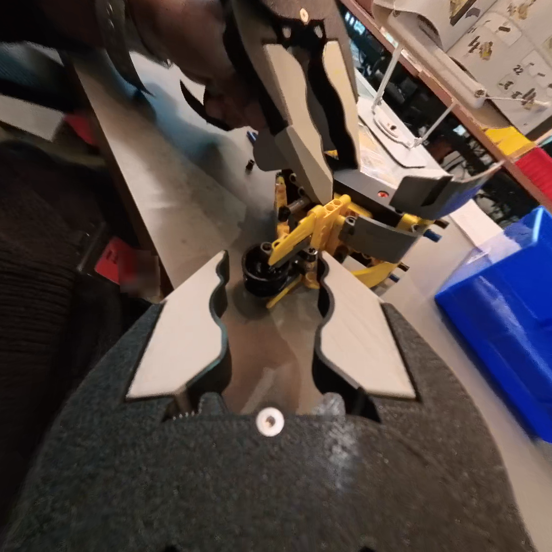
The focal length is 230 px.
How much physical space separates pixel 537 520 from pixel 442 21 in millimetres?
603

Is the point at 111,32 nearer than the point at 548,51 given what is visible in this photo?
Yes

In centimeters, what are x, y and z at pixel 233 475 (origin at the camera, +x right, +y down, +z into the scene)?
(-0.8, 3.8, 4.4)

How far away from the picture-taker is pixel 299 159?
0.487 feet

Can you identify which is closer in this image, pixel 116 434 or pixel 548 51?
pixel 116 434

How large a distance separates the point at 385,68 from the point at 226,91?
2.050 metres

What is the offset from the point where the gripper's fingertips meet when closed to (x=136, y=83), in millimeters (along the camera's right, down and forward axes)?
(-121, -152, 47)

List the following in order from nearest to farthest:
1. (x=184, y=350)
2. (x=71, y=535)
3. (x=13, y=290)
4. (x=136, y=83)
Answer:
(x=71, y=535)
(x=184, y=350)
(x=13, y=290)
(x=136, y=83)

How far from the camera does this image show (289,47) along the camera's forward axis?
158 mm

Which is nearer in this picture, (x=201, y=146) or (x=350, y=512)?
(x=350, y=512)

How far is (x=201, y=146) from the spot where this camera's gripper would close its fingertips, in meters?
0.146

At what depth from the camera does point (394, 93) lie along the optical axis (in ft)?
6.007

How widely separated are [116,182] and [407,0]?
51.9 centimetres

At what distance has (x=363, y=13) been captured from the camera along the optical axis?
4.972 feet

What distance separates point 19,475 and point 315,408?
0.567ft

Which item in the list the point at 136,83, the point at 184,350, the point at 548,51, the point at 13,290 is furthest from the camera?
the point at 548,51

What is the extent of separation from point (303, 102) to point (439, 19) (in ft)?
1.336

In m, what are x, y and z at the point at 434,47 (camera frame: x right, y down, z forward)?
(0.252, -0.362, 0.367)

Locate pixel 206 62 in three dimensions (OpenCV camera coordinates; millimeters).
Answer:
(-47, -146, 158)

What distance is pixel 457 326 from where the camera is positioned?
0.898 ft

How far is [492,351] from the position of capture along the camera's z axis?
9.69 inches

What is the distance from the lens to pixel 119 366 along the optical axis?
0.068m

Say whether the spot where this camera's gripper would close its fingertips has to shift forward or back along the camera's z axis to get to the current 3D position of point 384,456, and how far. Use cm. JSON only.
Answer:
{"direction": "back", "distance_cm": 10.6}

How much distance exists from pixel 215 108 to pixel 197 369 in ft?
0.646

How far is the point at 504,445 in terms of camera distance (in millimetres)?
221

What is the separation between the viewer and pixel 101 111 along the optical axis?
0.185 m

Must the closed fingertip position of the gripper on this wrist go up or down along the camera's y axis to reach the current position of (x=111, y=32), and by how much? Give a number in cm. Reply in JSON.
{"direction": "up", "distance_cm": 16.5}
